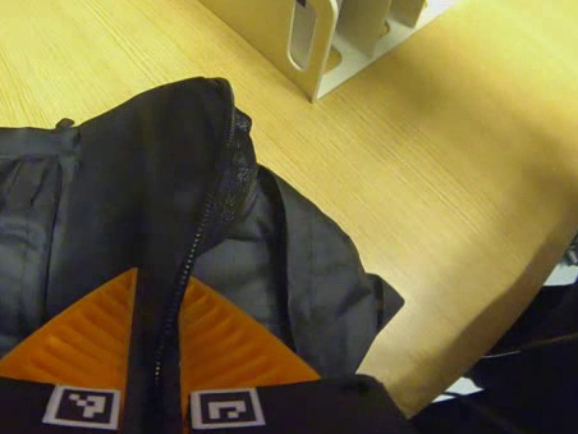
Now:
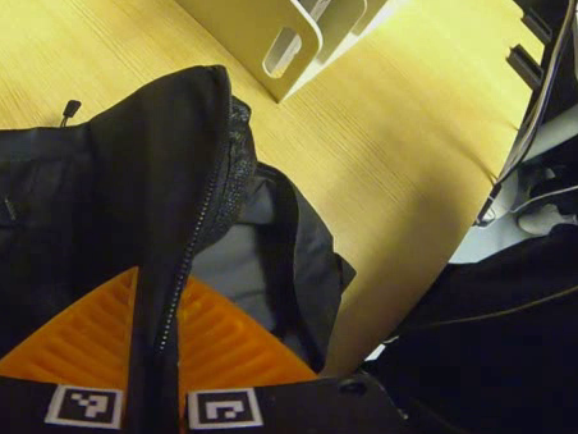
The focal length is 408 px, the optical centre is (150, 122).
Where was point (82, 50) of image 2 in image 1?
[96, 56]
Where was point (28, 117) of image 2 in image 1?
[30, 119]
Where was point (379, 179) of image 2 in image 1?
[441, 190]
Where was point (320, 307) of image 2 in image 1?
[341, 357]
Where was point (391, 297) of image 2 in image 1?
[453, 348]
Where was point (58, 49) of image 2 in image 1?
[73, 52]
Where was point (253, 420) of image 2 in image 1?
on the gripper
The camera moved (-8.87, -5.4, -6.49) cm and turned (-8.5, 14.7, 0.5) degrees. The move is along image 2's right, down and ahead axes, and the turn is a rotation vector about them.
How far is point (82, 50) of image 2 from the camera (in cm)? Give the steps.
Same point in image 1: (96, 56)
Lens distortion: too large to triangulate
Depth ~ 45.8 cm
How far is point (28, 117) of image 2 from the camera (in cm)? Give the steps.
Same point in image 1: (30, 119)
Lens distortion: small
Corrected for the turn = (30, 119) rotated by (8.5, -14.7, -0.5) degrees = (-99, 55)
Parallax in x = -99 - 28 = -127 px
Pixels from centre = -99 - 150 = -249 px
Depth = (focal length * move right - pixels from centre * move ahead) / parallax = (408 * (-8.87) - (-249) * (-6.49)) / (-127) = (-3618.96 - 1616.01) / (-127) = -5234.97 / (-127) = 41.2 cm
